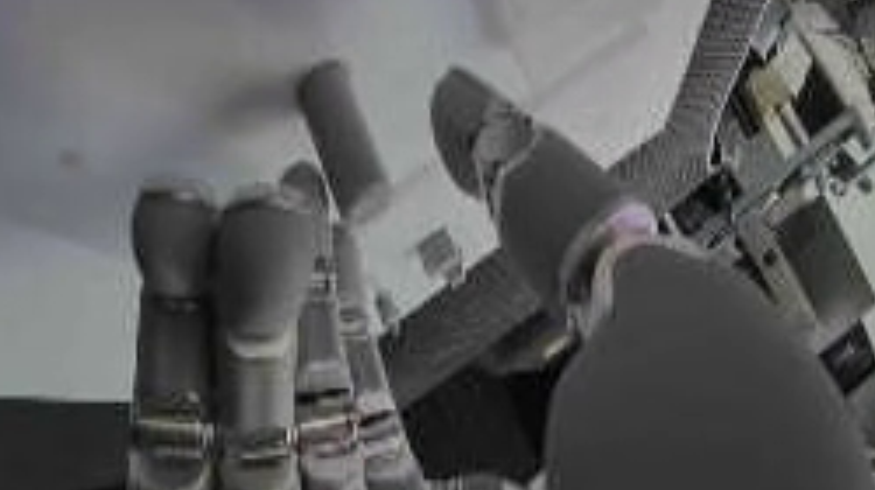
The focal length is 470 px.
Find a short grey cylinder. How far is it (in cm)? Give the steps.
Pixel: (348, 152)
Endpoints: (317, 69), (370, 217)
Apparent size = √((370 − 317)² + (217 − 69)²) = 157 px
Physical size ≈ 4.0 cm
Distance = focal length × physical size ÷ apparent size = 470 × 4.0 ÷ 157 = 12.0 cm
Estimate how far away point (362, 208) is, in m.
0.12
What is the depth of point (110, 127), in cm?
9.9
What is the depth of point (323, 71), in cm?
12.3
